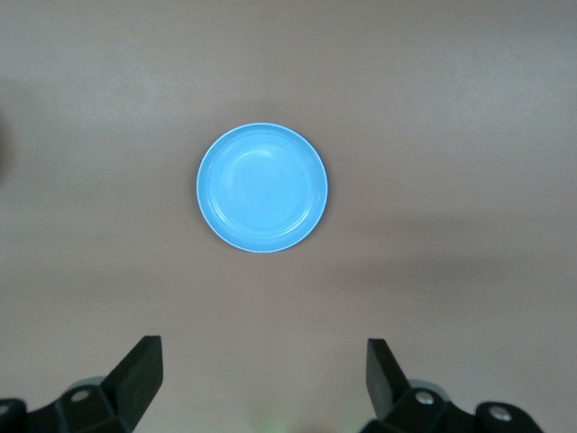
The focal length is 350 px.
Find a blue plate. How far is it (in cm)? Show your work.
Pixel: (261, 180)
Edge pixels: (196, 187), (327, 187)
Size in pixels = 327 - 196 = 131 px
Real size: about 19.9 cm
Depth = focal length * real size / size in pixels = 350 * 19.9 / 131 = 53.2 cm
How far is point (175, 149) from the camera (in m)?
0.538
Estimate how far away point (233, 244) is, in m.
0.551
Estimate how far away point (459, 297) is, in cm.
58.7
